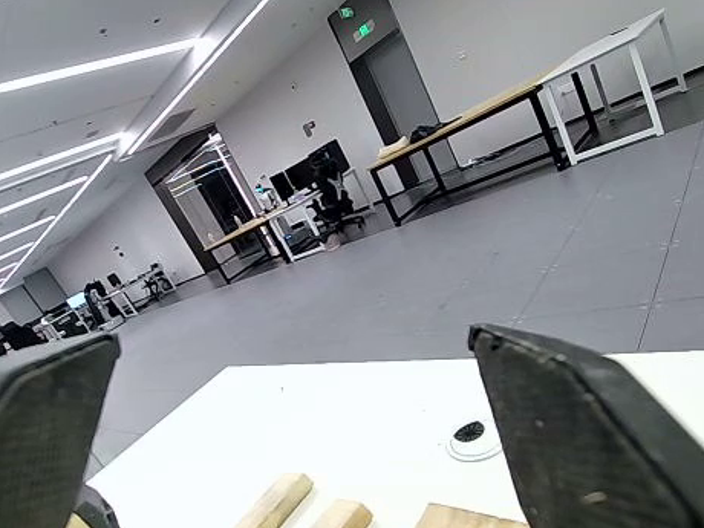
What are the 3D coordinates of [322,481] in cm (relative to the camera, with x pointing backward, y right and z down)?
(-45.2, -3.0, 21.8)

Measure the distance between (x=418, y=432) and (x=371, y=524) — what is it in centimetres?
10.4

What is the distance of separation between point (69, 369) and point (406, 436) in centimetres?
42.0

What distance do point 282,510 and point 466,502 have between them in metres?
0.18

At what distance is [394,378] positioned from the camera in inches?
21.93

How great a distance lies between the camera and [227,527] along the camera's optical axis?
45.6 cm

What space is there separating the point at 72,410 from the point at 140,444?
2.773ft

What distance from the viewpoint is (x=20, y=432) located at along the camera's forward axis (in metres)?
0.06

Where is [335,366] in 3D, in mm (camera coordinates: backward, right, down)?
(-665, -24, 150)

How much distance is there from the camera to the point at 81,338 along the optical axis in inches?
3.04

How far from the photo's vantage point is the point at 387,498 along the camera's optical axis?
1.277 feet

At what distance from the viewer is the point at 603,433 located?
63mm

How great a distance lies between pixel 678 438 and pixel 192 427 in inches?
30.66

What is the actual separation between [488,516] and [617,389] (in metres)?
0.28

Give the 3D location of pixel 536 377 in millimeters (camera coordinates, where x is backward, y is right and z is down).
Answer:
(-77, 30, 18)

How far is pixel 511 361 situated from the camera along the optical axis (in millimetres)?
84

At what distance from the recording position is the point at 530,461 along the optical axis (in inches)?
3.12

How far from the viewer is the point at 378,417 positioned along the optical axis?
505 millimetres
